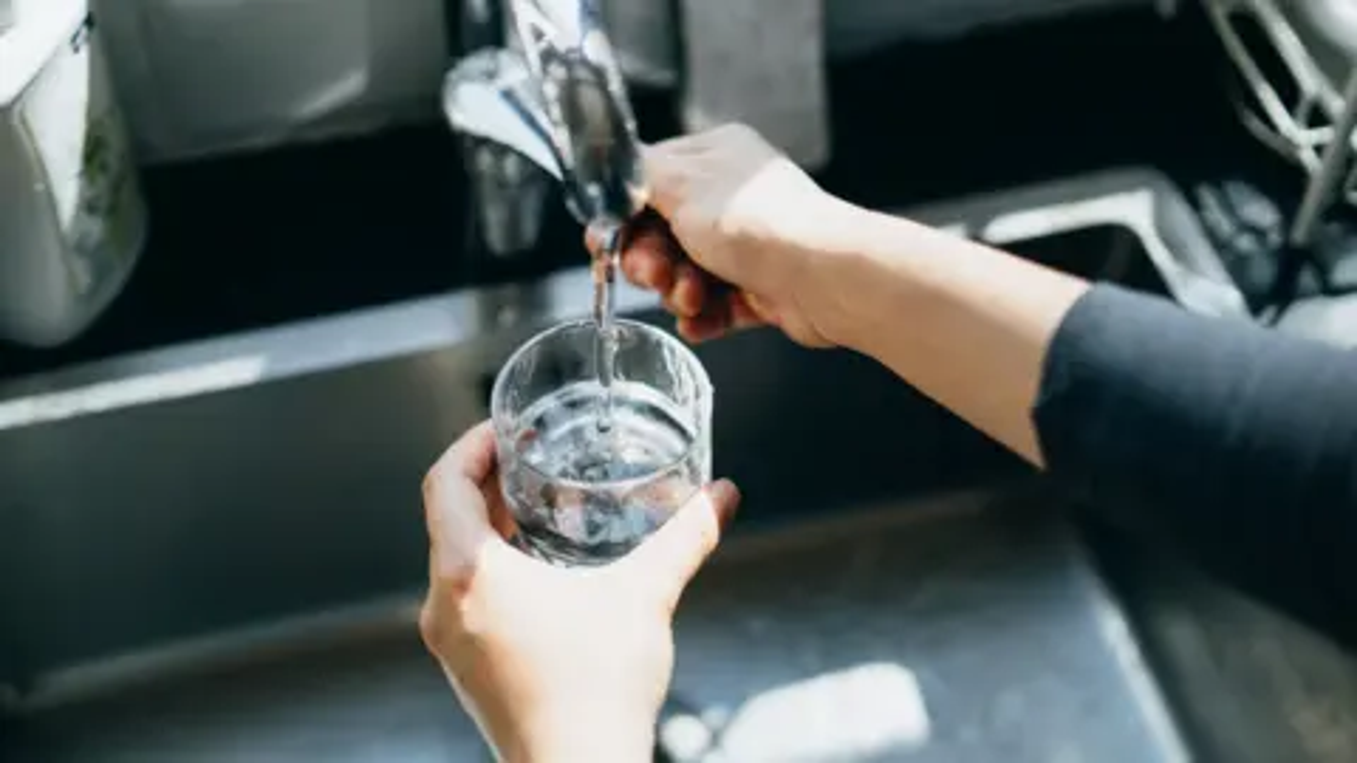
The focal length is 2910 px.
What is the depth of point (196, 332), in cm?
107.9
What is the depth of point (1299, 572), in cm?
82.9
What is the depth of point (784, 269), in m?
0.997
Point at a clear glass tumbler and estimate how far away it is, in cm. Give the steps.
Pixel: (600, 439)
Edges: (549, 560), (648, 326)
Apparent span = √((648 − 549)² + (560 − 326)²) = 254 px
Real span ≈ 8.8 cm
Depth = focal length × real span ÷ apparent span = 2910 × 8.8 ÷ 254 = 100.8 cm
